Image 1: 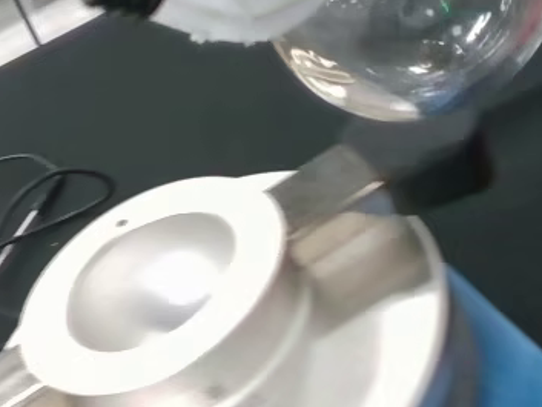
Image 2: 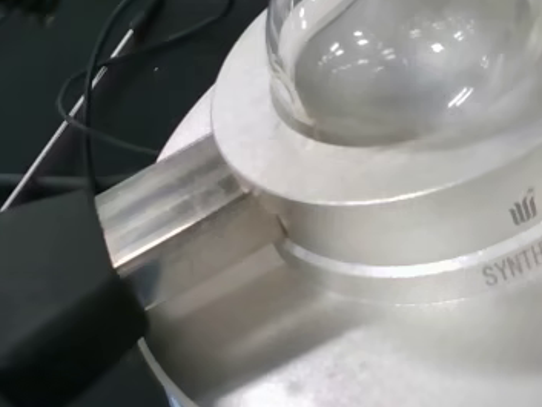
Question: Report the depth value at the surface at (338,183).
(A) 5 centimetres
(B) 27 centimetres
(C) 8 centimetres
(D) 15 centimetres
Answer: (D) 15 centimetres

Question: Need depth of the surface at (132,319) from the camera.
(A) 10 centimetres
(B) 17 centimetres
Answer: (B) 17 centimetres

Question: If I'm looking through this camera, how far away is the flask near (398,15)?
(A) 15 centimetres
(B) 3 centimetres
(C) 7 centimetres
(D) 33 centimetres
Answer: (A) 15 centimetres

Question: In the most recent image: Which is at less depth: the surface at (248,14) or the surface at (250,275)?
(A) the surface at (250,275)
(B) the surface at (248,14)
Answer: (A) the surface at (250,275)

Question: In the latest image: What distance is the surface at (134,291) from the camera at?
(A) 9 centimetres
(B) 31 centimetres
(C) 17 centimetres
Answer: (C) 17 centimetres

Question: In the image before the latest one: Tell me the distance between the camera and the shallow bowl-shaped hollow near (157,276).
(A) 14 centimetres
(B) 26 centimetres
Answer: (B) 26 centimetres

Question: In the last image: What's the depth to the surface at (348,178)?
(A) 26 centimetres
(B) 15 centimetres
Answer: (B) 15 centimetres

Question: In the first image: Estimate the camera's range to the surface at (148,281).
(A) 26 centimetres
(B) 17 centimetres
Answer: (A) 26 centimetres

